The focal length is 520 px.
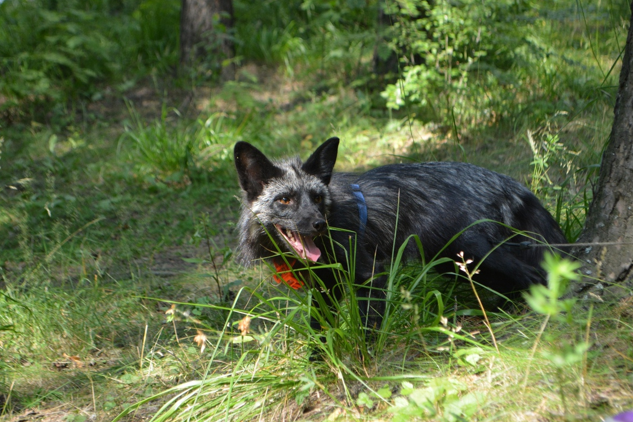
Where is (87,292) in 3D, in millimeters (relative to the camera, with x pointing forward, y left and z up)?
(4148, 1834, -649)

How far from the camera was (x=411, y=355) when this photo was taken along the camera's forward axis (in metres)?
2.85

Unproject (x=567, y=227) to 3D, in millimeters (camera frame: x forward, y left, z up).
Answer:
(3794, -1847, -125)

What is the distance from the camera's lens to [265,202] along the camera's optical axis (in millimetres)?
3769

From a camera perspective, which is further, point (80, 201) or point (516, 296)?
point (80, 201)

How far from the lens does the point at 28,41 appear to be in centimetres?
886

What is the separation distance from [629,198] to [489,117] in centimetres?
363

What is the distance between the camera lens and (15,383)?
10.8ft

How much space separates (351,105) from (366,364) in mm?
5616

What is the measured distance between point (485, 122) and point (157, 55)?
6013 mm

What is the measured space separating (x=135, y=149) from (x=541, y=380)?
6.11m

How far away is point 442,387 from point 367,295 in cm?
121

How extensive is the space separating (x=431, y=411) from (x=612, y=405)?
71 cm

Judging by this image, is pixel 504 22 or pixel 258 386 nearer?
pixel 258 386

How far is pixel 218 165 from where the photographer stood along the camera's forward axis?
266 inches

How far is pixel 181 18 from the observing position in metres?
8.90

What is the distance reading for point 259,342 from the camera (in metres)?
3.01

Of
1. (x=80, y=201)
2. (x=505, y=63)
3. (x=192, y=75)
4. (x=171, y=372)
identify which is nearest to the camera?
(x=171, y=372)

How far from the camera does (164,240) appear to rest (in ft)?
17.8

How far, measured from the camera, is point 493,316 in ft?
10.9

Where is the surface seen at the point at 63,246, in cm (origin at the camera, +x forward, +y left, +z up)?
(493, 242, -34)

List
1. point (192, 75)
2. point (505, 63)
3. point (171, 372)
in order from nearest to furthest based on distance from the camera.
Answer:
point (171, 372)
point (505, 63)
point (192, 75)

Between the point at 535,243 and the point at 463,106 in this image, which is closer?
the point at 535,243
